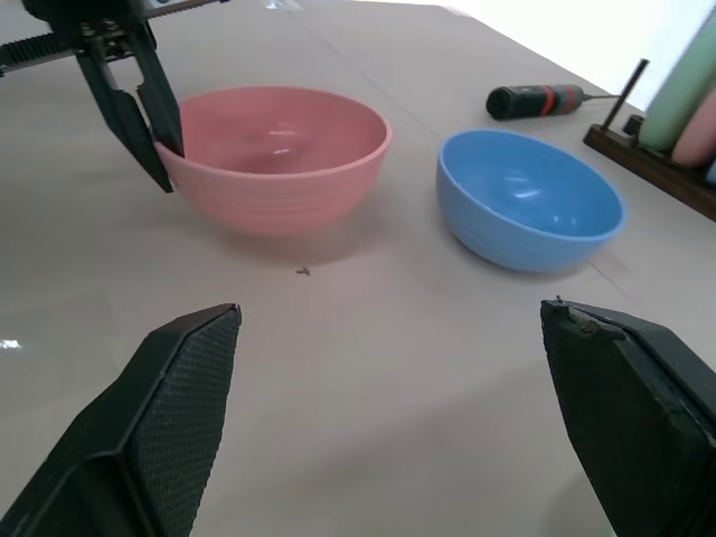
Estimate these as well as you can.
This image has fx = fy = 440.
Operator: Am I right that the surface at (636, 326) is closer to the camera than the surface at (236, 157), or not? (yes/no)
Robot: Yes.
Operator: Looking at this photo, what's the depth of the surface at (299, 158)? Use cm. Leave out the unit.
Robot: 33.7
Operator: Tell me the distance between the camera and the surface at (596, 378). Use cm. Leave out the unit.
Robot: 7.6
